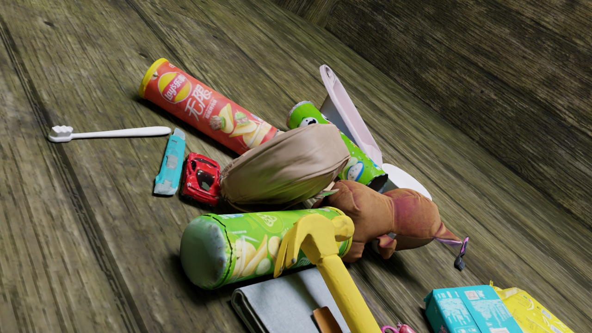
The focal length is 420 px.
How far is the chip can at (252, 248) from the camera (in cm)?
47.5
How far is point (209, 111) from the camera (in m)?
0.636
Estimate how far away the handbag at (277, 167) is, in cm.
56.5
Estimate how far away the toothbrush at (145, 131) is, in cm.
54.1
